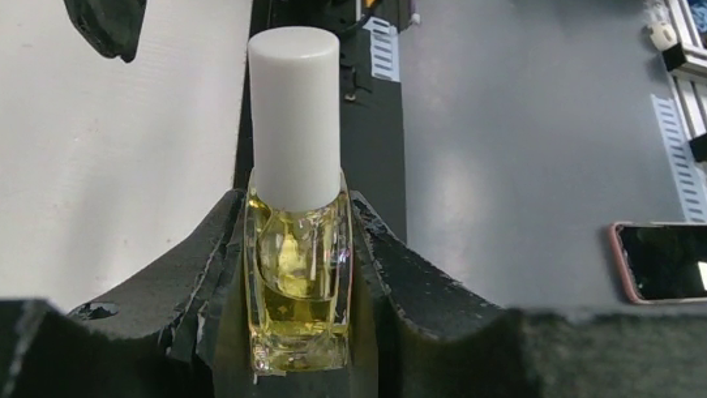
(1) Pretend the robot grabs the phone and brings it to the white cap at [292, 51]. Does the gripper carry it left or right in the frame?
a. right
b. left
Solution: b
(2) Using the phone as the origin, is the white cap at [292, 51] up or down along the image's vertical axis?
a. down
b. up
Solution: b
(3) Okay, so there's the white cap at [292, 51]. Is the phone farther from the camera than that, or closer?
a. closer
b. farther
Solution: b
